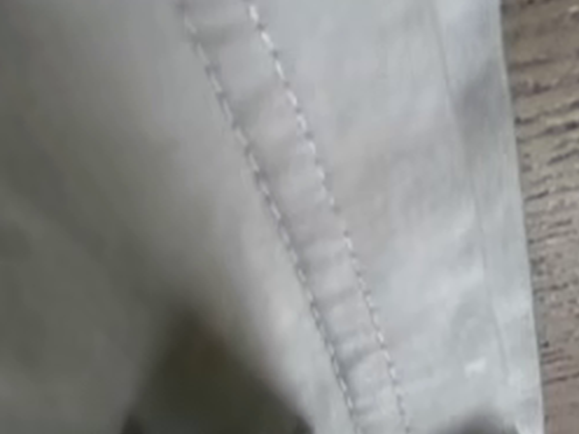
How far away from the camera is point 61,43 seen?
70mm

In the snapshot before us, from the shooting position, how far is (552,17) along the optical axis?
0.251 feet

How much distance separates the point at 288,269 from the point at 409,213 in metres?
0.015

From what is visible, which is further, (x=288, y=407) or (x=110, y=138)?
(x=288, y=407)

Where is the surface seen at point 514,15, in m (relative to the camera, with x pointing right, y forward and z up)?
(0.022, 0.076, 0.020)

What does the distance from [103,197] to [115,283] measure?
11 mm

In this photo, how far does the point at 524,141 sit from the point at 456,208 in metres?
0.010

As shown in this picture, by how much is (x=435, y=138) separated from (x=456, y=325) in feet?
0.083

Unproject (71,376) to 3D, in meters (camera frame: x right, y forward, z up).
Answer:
(-0.027, 0.091, -0.019)

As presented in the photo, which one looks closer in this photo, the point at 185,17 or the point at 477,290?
the point at 185,17

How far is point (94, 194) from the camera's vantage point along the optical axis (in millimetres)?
79

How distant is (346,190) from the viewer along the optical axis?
83 millimetres

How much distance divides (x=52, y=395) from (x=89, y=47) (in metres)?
0.045

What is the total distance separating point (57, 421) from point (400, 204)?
0.166 ft

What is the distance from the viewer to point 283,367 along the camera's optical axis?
9.4 centimetres

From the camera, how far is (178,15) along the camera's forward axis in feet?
0.232

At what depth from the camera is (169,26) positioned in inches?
2.80

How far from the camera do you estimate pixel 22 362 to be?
8.9 cm

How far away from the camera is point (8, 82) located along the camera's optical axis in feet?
0.235

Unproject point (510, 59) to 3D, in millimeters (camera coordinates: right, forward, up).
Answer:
(22, 78, 16)
